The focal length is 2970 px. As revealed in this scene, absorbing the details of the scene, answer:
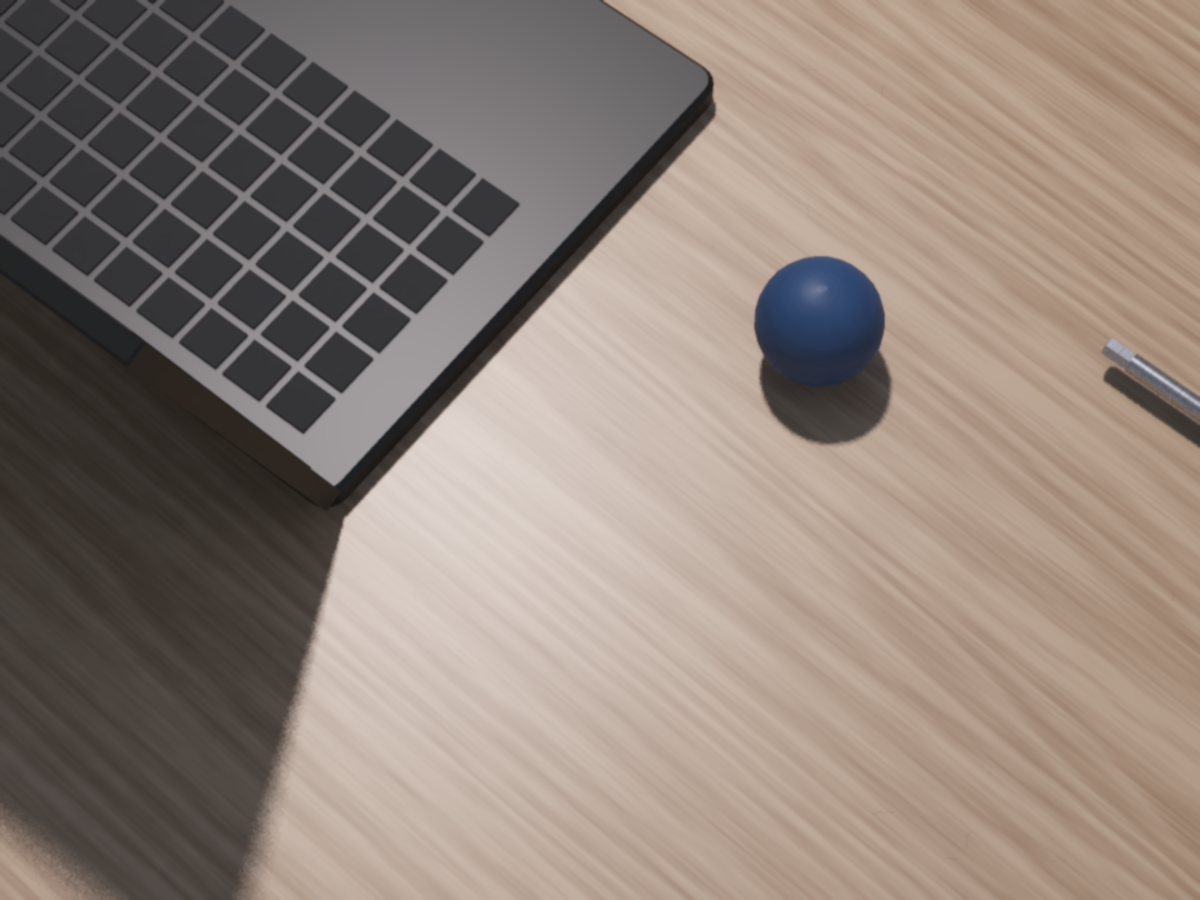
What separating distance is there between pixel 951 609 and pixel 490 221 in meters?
0.202

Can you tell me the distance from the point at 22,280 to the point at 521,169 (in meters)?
0.263

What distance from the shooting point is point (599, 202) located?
1.003 m

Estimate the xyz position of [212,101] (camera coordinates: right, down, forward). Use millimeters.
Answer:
(-133, -120, 1020)

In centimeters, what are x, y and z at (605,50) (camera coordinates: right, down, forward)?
(0.2, -13.9, 103.1)

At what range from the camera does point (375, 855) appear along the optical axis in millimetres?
911

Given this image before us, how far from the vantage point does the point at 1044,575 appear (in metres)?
0.954

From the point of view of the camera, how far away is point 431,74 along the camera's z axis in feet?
3.367

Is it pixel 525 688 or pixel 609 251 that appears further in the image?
pixel 609 251

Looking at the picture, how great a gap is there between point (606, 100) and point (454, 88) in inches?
2.07

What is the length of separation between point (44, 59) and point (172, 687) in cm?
23.6

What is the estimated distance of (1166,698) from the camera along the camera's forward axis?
3.068ft

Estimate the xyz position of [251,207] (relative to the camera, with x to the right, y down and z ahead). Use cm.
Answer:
(-11.7, -8.2, 100.0)

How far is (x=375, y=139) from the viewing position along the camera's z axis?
1014 millimetres

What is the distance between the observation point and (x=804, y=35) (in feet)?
3.440

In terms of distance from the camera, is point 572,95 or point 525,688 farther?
point 572,95

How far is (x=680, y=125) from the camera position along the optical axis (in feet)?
3.344

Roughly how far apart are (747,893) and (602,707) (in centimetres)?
7.5

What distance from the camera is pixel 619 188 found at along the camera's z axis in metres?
1.007

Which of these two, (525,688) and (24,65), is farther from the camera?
(24,65)

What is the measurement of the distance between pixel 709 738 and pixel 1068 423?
0.164m
